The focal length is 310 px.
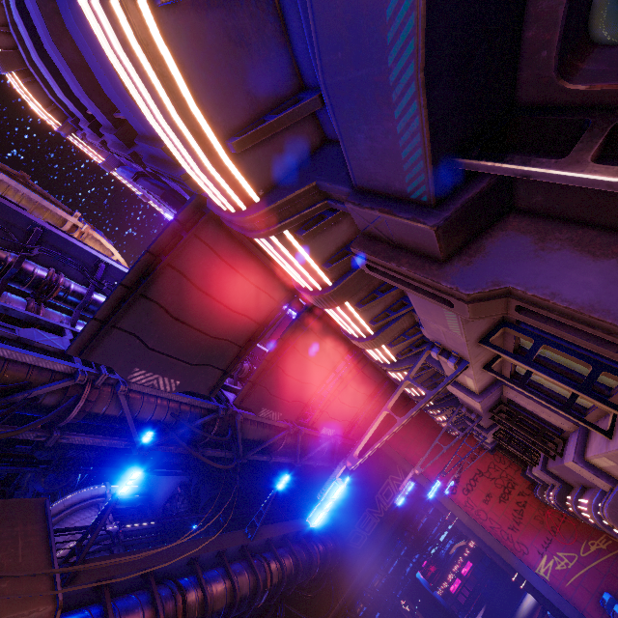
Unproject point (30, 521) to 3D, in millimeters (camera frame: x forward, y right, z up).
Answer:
(7391, -6663, -5093)

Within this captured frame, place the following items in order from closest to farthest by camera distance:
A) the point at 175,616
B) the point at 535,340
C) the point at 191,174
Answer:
the point at 191,174
the point at 535,340
the point at 175,616

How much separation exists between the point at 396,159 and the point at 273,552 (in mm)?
18693

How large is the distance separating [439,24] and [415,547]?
2941 centimetres

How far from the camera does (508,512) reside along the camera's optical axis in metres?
16.2

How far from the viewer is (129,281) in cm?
630

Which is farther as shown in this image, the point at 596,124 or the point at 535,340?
the point at 535,340

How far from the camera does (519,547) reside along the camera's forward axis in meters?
15.4

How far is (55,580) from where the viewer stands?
668cm

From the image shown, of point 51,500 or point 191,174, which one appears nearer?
point 191,174

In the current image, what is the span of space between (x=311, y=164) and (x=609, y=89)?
1973 mm

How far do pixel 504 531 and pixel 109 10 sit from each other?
2239 centimetres

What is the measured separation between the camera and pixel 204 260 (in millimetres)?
7102

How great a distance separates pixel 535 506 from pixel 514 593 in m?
27.5

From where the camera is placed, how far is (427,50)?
1283 millimetres

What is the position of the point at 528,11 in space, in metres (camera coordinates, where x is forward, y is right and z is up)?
(1.36, 0.96, 1.31)

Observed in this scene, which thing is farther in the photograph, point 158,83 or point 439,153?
point 158,83

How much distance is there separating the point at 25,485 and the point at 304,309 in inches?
1587

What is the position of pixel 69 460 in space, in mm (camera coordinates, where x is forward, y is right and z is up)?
(16984, -13189, -8306)

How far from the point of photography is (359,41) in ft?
4.75

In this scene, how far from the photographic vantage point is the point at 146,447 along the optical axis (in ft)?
32.4

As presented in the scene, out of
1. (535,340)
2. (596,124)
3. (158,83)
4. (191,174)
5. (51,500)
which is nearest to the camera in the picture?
(596,124)

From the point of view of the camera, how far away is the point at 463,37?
4.31 ft
